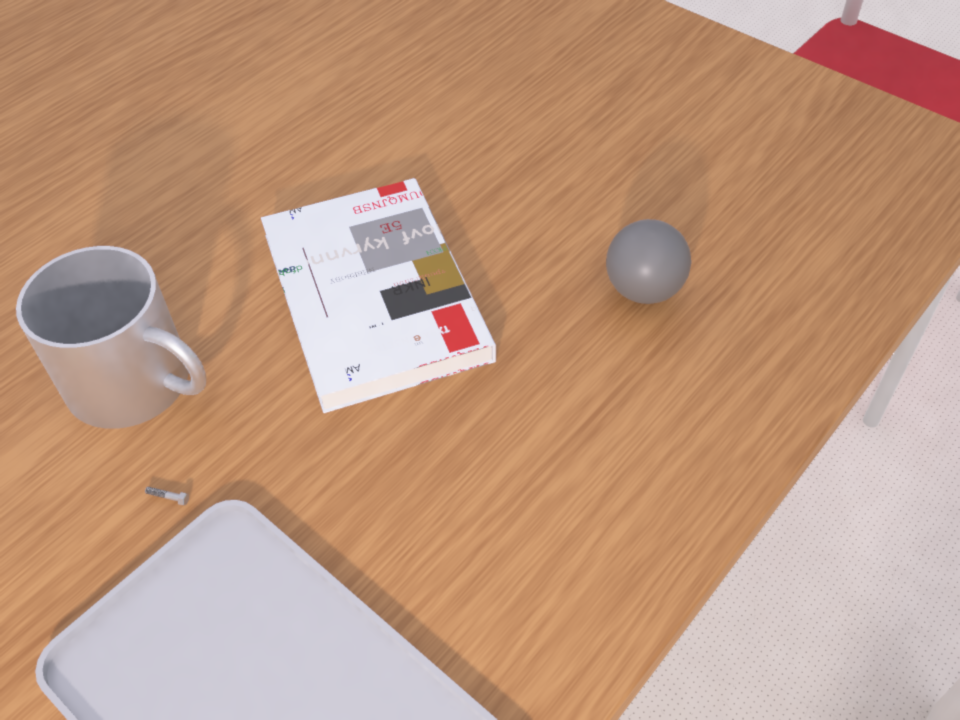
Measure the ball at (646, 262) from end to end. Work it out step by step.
Physical size: about 6.0 cm
Edges: (618, 291), (678, 231)
Size in pixels = sqrt((678 - 618)^2 + (291 - 231)^2) = 85 px
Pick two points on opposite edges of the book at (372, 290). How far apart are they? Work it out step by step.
Physical size: about 12.8 cm
Edges: (292, 317), (456, 264)
Size in pixels = sqrt((456 - 292)^2 + (317 - 264)^2) = 172 px
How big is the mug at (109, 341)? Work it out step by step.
Physical size: about 12.4 cm
Edges: (63, 254), (150, 418)
Size in pixels = sqrt((150 - 63)^2 + (418 - 254)^2) = 186 px
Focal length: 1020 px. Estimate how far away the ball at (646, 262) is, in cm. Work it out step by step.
Depth = focal length * physical size / size in pixels = 1020 * 6.0 / 85 = 72.0 cm
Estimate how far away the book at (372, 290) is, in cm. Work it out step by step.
Depth = focal length * physical size / size in pixels = 1020 * 12.8 / 172 = 75.9 cm
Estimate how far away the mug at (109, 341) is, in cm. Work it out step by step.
Depth = focal length * physical size / size in pixels = 1020 * 12.4 / 186 = 68.0 cm
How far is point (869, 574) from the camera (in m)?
1.631
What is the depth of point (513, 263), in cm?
79.1
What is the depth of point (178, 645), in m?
0.600
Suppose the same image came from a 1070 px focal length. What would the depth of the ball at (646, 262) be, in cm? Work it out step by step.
Depth = focal length * physical size / size in pixels = 1070 * 6.0 / 85 = 75.5 cm
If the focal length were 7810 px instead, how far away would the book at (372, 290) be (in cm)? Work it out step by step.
Depth = focal length * physical size / size in pixels = 7810 * 12.8 / 172 = 581.2 cm
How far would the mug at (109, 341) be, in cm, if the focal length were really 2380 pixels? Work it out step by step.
Depth = focal length * physical size / size in pixels = 2380 * 12.4 / 186 = 158.7 cm
